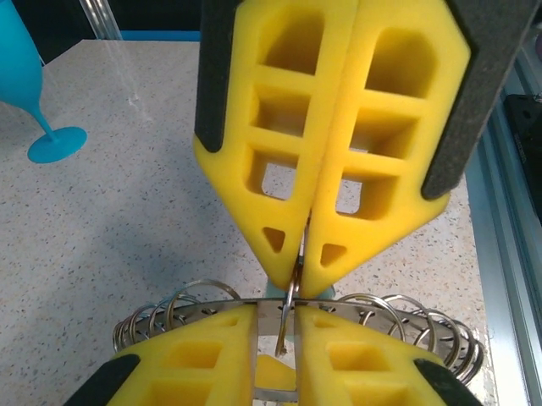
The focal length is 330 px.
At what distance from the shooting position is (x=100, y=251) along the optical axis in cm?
30.8

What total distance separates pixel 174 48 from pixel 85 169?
1.081 ft

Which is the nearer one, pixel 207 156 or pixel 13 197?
pixel 207 156

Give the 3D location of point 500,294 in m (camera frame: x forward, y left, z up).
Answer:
(0.248, -0.174, -0.070)

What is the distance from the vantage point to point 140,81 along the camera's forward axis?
53.2cm

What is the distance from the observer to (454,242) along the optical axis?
0.278 meters

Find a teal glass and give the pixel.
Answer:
(25, 85)

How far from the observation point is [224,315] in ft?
0.270

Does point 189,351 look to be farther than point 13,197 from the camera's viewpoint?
No

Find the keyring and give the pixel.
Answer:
(287,309)

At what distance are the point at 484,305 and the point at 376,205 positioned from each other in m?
0.232

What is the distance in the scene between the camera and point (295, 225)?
0.222ft

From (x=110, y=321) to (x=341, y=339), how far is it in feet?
0.807

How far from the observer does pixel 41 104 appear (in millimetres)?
512

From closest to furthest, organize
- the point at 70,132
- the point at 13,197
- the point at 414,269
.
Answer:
1. the point at 414,269
2. the point at 13,197
3. the point at 70,132

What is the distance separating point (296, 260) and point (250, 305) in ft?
0.078

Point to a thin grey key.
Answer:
(282, 327)

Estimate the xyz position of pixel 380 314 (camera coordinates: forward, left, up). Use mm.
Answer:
(94, -31, -32)

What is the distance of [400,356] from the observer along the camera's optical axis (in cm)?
6.5

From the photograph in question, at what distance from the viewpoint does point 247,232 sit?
0.230 feet
